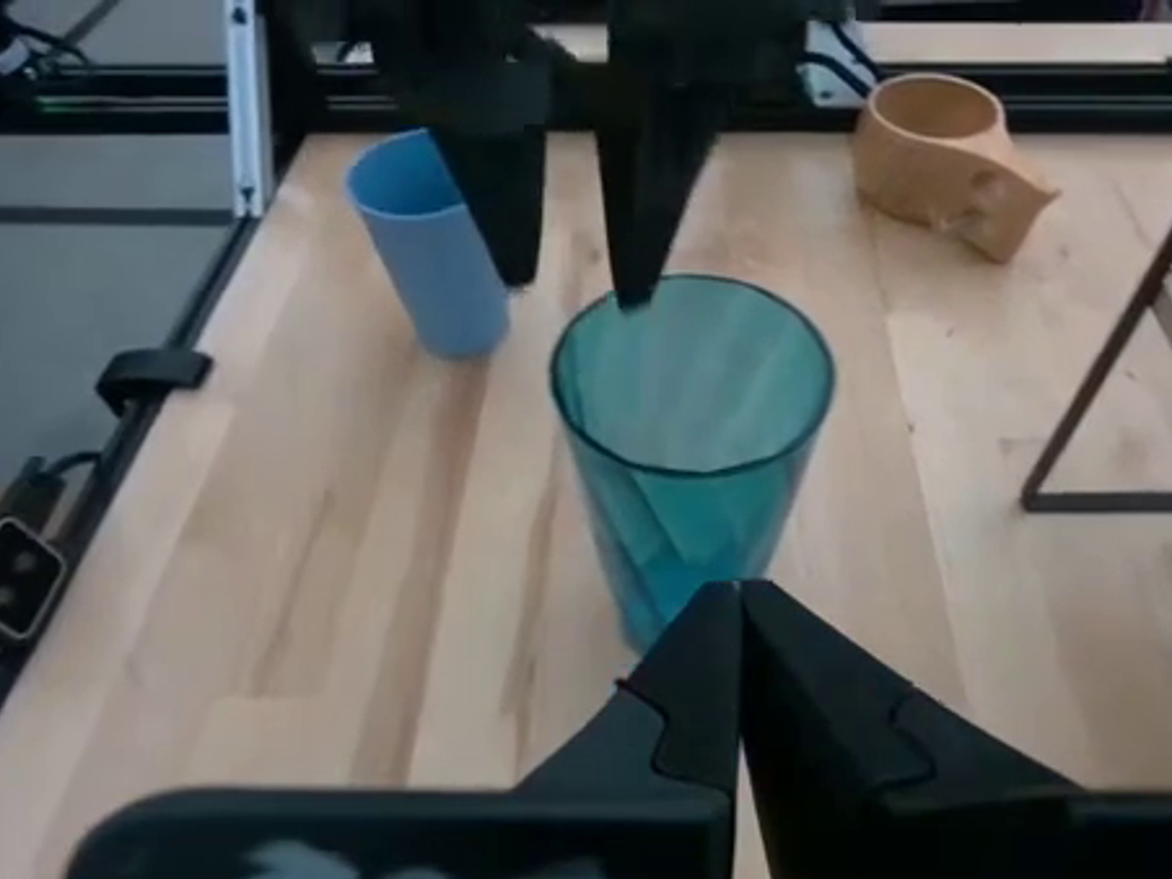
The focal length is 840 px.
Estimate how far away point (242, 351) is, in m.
0.502
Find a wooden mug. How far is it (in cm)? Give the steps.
Pixel: (945, 177)
Opposite edges: (861, 120), (1050, 199)
Span in the image = √((1050 − 861)² + (199 − 120)²) = 205 px
Actual span ≈ 13.1 cm
Depth = focal length × actual span / span in the image = 840 × 13.1 / 205 = 53.7 cm
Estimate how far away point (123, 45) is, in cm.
268.8
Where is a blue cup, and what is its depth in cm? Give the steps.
Pixel: (403, 190)
Opposite edges: (381, 144), (482, 354)
Span in the image = √((482 − 381)² + (354 − 144)²) = 233 px
Actual span ≈ 12.4 cm
Depth = focal length × actual span / span in the image = 840 × 12.4 / 233 = 44.7 cm
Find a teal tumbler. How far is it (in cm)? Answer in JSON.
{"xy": [691, 377], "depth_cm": 31.2}
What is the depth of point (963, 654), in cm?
37.1
